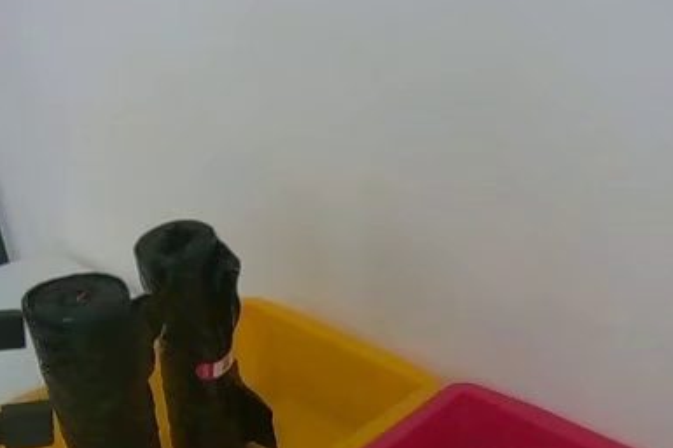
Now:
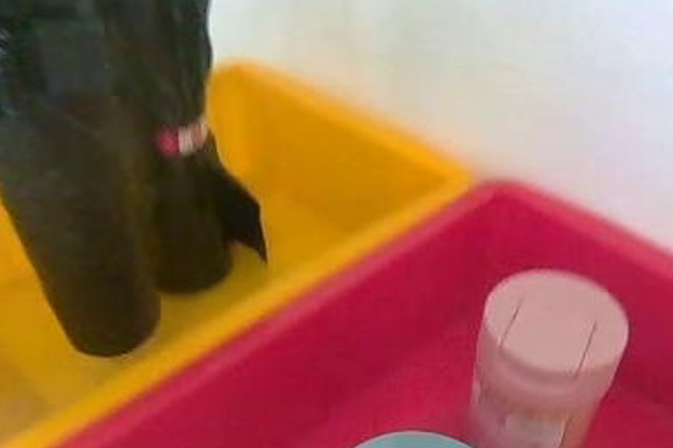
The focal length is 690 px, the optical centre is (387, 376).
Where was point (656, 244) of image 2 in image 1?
[585, 426]
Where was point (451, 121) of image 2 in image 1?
[420, 339]
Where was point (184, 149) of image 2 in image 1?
[216, 375]
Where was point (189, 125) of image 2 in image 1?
[222, 358]
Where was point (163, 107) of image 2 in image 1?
[203, 347]
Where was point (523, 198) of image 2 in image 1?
[479, 397]
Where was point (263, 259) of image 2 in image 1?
out of view
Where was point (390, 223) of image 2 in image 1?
[378, 423]
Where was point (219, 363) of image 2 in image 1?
out of view
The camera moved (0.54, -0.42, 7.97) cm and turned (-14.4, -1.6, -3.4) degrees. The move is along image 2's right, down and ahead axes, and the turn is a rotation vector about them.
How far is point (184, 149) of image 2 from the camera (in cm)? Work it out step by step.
In image 1: (216, 375)
Lens distortion: small
With the camera's turn undone = (216, 375) rotated by (14.4, 1.6, 3.4) degrees = (237, 188)
Parallax in x = 237 − 184 = 53 px
Pixels from centre = 237 − 387 = -150 px
Depth = (focal length × move right − pixels from centre × move ahead) ÷ parallax = (690 × 0.54 − (-150) × 7.97) ÷ 53 = (372.6 − (-1195.5)) ÷ 53 = 1568.1 ÷ 53 = 29.6 cm
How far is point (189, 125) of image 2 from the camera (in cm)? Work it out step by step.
In image 1: (222, 358)
Lens distortion: small
With the camera's turn undone = (222, 358) rotated by (14.4, 1.6, 3.4) degrees = (243, 171)
Parallax in x = 243 − 189 = 54 px
Pixels from centre = 243 − 387 = -144 px
Depth = (focal length × move right − pixels from centre × move ahead) ÷ parallax = (690 × 0.54 − (-144) × 7.97) ÷ 54 = (372.6 − (-1147.68)) ÷ 54 = 1520.28 ÷ 54 = 28.2 cm
